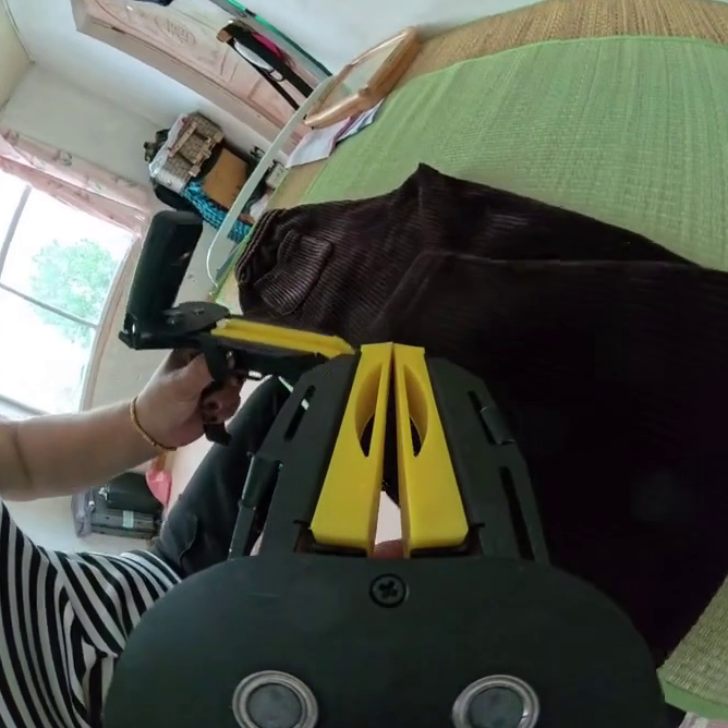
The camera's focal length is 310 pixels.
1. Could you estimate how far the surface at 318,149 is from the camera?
114.8 centimetres
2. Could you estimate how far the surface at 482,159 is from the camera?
47.8 centimetres
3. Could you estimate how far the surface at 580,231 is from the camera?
26.5 centimetres
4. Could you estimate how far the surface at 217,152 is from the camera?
287.4 centimetres
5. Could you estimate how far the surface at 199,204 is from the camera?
318.6 centimetres
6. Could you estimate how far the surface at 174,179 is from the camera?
276.0 centimetres
